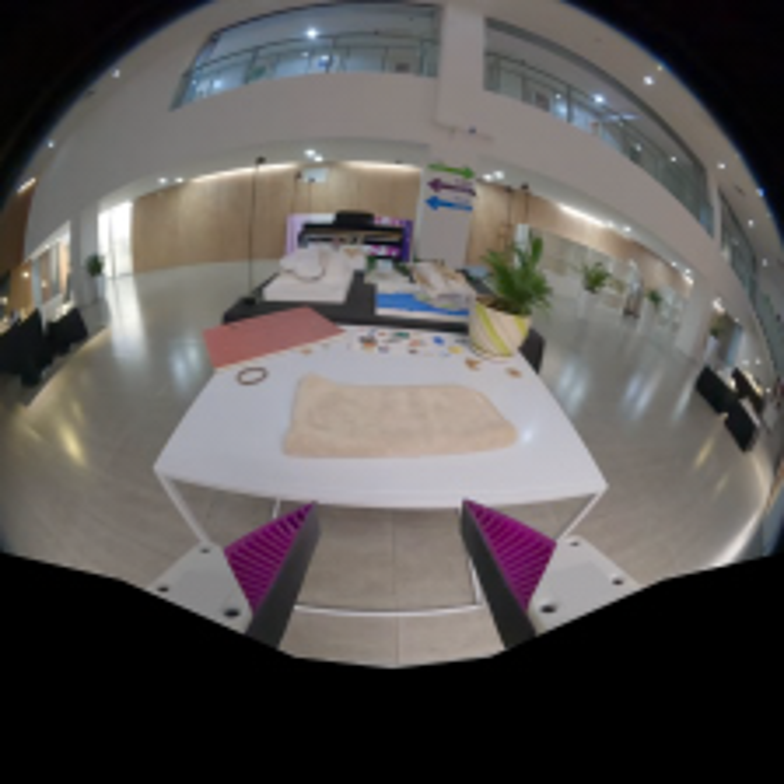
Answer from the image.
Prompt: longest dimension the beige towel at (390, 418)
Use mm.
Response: My estimate is 391 millimetres.

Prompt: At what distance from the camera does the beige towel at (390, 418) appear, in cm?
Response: That's 53.9 centimetres.

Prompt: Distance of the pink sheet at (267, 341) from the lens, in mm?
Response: Roughly 757 millimetres.

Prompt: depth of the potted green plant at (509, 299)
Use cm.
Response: Roughly 72.8 centimetres.

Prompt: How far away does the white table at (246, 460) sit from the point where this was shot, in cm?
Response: Roughly 43.6 centimetres.

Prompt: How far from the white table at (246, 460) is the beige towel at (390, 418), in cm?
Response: Around 25.6 centimetres.

